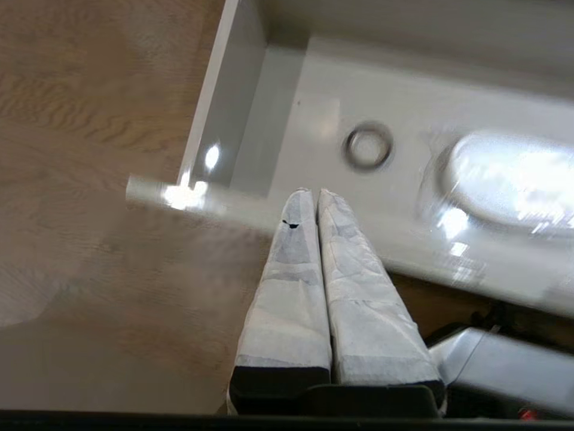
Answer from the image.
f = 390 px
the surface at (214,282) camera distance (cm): 99
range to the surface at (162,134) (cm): 104
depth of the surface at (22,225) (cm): 110
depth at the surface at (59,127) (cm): 109
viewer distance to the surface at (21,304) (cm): 108
